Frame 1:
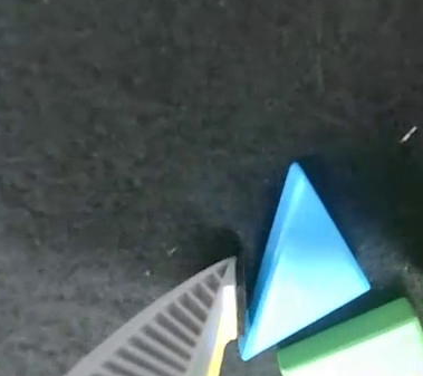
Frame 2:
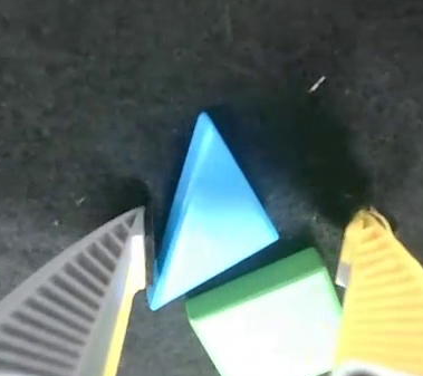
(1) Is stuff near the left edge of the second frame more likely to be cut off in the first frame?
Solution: No
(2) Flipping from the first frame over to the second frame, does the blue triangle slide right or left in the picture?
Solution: Left
